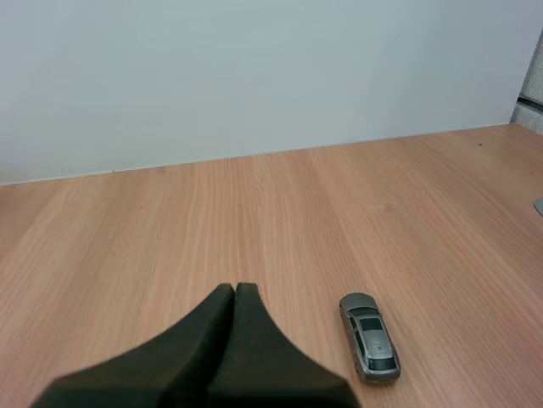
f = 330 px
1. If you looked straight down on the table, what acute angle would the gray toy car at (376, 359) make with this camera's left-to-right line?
86 degrees.
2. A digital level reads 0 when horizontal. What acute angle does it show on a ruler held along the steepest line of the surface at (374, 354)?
14 degrees.
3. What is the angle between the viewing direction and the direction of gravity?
55 degrees.
